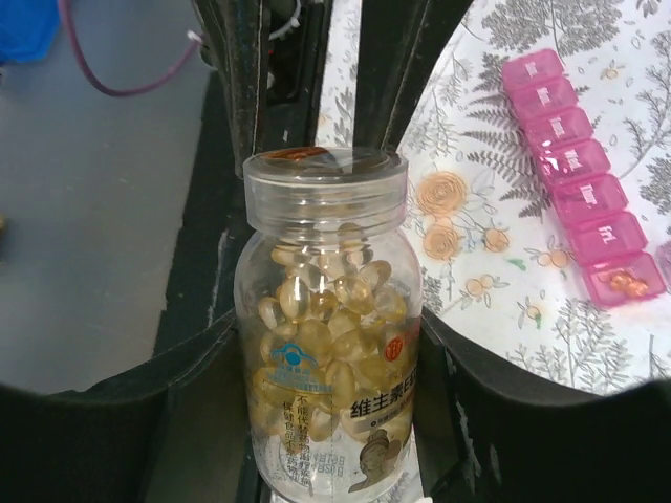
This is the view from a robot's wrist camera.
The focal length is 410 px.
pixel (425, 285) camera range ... 30.9 cm.
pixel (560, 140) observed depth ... 28.8 cm.
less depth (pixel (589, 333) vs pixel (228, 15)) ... Pixel (228, 15).
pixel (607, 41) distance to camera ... 32.4 cm.
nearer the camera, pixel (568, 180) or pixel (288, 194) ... Pixel (288, 194).
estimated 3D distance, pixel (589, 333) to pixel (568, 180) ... 10.3 cm.
